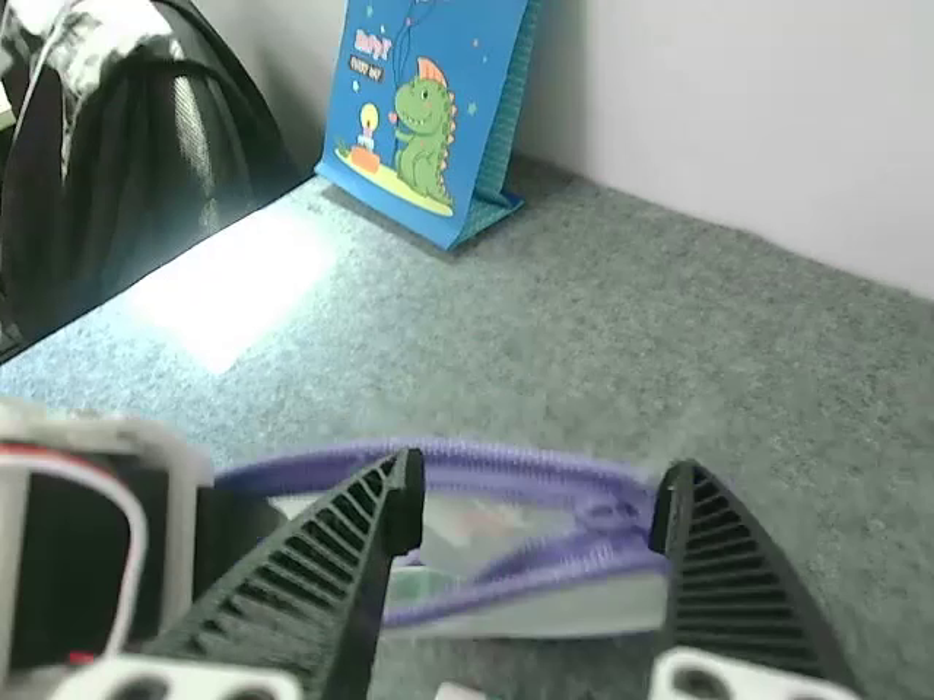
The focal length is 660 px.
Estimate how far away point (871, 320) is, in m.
0.408
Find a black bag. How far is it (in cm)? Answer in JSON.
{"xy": [177, 152], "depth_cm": 60.6}
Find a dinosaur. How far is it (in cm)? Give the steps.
Location: (426, 108)
Edges: (425, 59), (425, 196)
Size in pixels = 196 - 59 = 137 px
Real size ≈ 10.1 cm
Distance from the camera = focal length · real size / size in pixels = 660 · 10.1 / 137 = 48.7 cm
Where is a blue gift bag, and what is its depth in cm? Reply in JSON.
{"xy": [429, 76], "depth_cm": 50.3}
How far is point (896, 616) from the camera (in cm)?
29.4
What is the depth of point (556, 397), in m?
0.408
